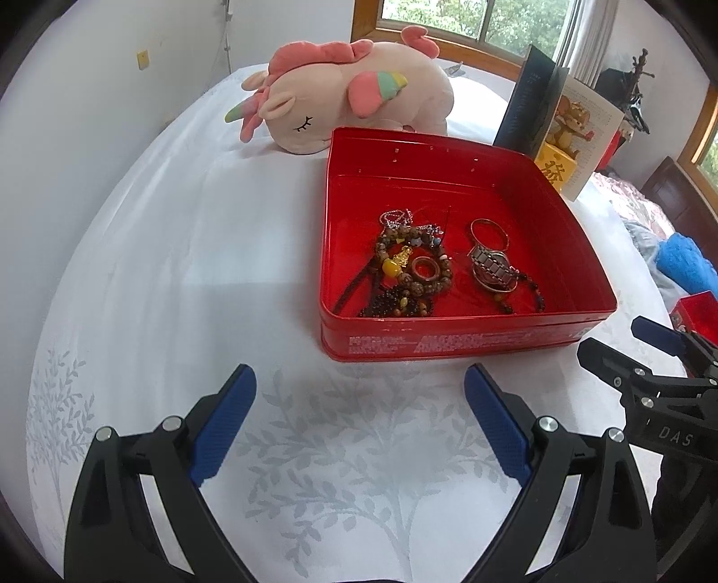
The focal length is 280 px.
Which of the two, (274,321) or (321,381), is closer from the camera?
(321,381)

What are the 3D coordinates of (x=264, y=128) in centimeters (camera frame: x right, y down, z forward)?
(-15.9, -27.7, 38.1)

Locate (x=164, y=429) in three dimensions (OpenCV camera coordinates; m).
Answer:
(-0.061, 0.042, 0.062)

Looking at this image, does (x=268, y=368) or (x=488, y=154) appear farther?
(x=488, y=154)

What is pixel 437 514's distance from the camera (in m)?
0.139

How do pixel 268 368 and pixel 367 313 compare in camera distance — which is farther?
pixel 367 313

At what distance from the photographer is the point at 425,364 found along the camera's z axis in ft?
0.654

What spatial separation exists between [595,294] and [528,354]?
0.092 meters

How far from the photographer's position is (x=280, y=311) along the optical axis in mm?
213

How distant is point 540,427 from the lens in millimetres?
65

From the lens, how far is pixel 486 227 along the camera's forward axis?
0.289 metres

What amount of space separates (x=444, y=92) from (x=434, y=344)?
352 millimetres

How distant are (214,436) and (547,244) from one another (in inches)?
13.42

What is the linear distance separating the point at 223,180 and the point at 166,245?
117 mm

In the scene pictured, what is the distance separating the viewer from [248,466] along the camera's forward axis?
5.90 inches

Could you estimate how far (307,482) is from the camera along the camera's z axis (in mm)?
148

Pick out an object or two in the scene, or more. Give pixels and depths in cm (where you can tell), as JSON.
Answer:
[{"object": "gold bangle", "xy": [488, 233]}, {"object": "metal watch", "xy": [491, 267], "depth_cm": 22.6}, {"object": "red tin box", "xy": [448, 341], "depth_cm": 16.9}, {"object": "small red box", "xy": [698, 314]}, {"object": "silver chain", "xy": [395, 218]}, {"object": "pink plush unicorn", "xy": [340, 93], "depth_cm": 25.8}]

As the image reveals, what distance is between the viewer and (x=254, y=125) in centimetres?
27.6
